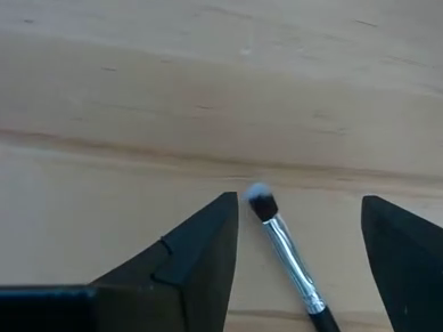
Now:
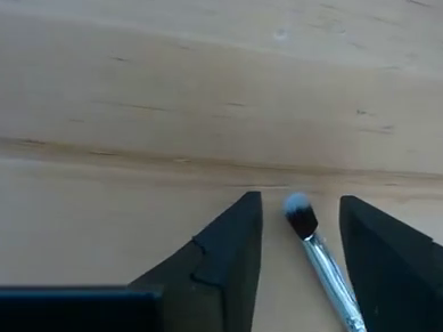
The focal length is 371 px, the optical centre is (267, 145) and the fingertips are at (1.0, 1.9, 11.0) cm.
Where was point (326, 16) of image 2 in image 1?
[286, 35]
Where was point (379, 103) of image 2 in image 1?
[335, 108]
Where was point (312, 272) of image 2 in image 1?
[273, 252]
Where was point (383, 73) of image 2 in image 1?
[338, 83]
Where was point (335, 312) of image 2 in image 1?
[294, 288]
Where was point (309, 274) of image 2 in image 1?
[270, 254]
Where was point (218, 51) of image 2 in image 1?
[193, 64]
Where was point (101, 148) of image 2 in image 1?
[98, 142]
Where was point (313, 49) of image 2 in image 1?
[275, 62]
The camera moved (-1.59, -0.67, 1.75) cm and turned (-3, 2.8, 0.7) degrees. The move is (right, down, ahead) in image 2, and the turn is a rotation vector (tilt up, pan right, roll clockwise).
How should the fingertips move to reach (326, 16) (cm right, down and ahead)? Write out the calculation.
Same point in image 1: (286, 35)
Lens distortion: small
Corrected for the turn = (286, 35) rotated by (3, -2.8, -0.7) degrees = (267, 14)
Shift in x = 267 - 326 = -59 px
Pixels from centre = 267 - 267 = 0 px
Depth = (focal length · move right - pixels from centre · move ahead) / shift = (371 · (-1.59) - 0 · 1.75) / (-59) = (-589.89 - 0) / (-59) = -589.89 / (-59) = 10.0 cm
Right of the camera = (x - centre x) · depth / focal length = (326 - 267) · 10.0 / 371 = 1.6 cm
Down from the camera = (y - centre y) · depth / focal length = (16 - 145) · 10.0 / 371 = -3.5 cm
From the fingertips = (right, down, depth) - fingertips = (1.6, -3.5, 10.0) - (1.0, 1.9, 11.0) = (0.6, -5.4, -1.0) cm
Is that point where the fingertips would close? no
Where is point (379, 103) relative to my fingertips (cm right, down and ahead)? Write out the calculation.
Same point in image 1: (335, 108)
Lens distortion: small
Corrected for the turn = (335, 108) rotated by (3, -2.8, -0.7) degrees = (316, 88)
Shift in x = 316 - 379 = -63 px
Pixels from centre = 316 - 267 = 49 px
Depth = (focal length · move right - pixels from centre · move ahead) / shift = (371 · (-1.59) - 49 · 1.75) / (-63) = (-589.89 - 85.75) / (-63) = -675.64 / (-63) = 10.7 cm
Right of the camera = (x - centre x) · depth / focal length = (379 - 267) · 10.7 / 371 = 3.2 cm
Down from the camera = (y - centre y) · depth / focal length = (103 - 145) · 10.7 / 371 = -1.2 cm
From the fingertips = (right, down, depth) - fingertips = (3.2, -1.2, 10.7) - (1.0, 1.9, 11.0) = (2.2, -3.1, -0.3) cm
Is that point where the fingertips would close? no
